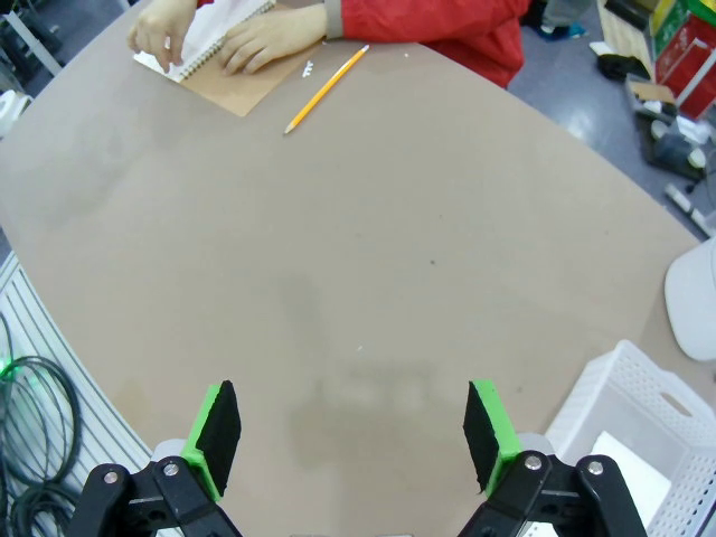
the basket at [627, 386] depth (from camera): 336 millimetres
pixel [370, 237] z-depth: 418 millimetres
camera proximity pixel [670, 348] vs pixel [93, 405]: pixel [670, 348]
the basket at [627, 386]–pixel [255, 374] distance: 374 millimetres
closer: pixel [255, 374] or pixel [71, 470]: pixel [255, 374]
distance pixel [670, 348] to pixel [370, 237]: 369 millimetres
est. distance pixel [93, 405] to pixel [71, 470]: 131 millimetres
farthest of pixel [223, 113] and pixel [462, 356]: pixel [223, 113]
